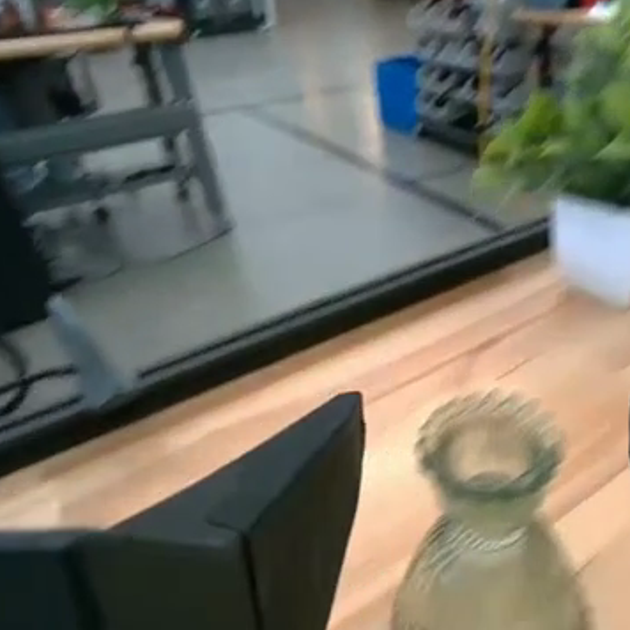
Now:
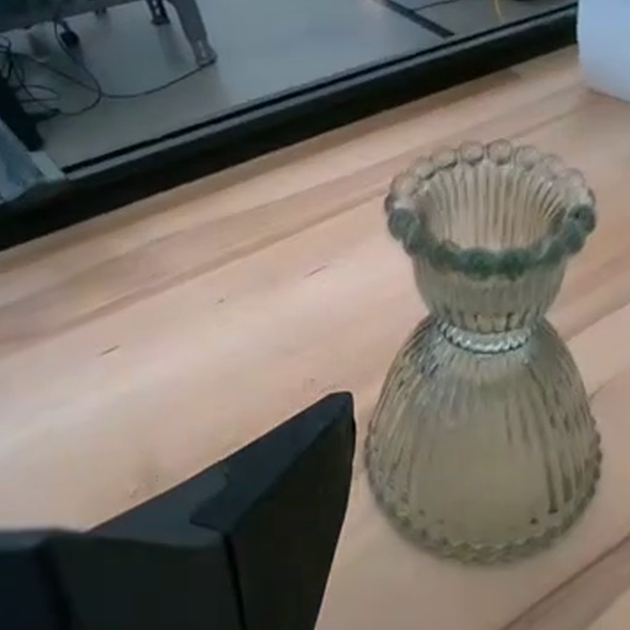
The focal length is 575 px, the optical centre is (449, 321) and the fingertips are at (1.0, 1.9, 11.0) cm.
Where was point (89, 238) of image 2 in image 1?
[150, 434]
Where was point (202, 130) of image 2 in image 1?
[246, 337]
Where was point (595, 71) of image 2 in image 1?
[571, 273]
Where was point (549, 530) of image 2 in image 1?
out of view
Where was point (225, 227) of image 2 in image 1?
[265, 421]
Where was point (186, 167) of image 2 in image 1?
[231, 368]
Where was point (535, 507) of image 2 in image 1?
out of view
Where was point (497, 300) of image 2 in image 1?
[498, 514]
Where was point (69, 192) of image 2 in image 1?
[139, 396]
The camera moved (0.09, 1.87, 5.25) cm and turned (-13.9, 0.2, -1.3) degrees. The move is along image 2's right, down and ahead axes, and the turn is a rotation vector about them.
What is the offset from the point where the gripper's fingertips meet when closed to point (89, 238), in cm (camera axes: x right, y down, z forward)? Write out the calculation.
In image 1: (150, 434)
Lens distortion: small
Corrected for the turn = (150, 434) rotated by (13.9, -0.2, 1.3) degrees = (151, 286)
Disparity in x = 151 - 89 = 62 px
Pixels from centre = 151 - 449 = -298 px
Depth = (focal length * move right - pixels from centre * move ahead) / disparity = (575 * 0.09 - (-298) * 5.25) / 62 = (51.75 - (-1564.5)) / 62 = 1616.25 / 62 = 26.1 cm
Right of the camera: about -16.6 cm
Down from the camera: about -3.8 cm
From the fingertips = (right, down, depth) - fingertips = (-16.6, -3.8, 26.1) - (1.0, 1.9, 11.0) = (-17.6, -5.7, 15.1) cm
Between the fingers? no
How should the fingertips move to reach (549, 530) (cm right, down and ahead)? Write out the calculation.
In image 1: out of view, so can't triangulate
Depth by eye: about 15.2 cm
Right of the camera = (x - centre x) * depth / focal length = (549 - 449) * 15.2 / 575 = 2.6 cm
Down from the camera = (y - centre y) * depth / focal length = (530 - 321) * 15.2 / 575 = 5.5 cm
From the fingertips = (right, down, depth) - fingertips = (2.6, 5.5, 15.2) - (1.0, 1.9, 11.0) = (1.6, 3.6, 4.2) cm
Between the fingers? no
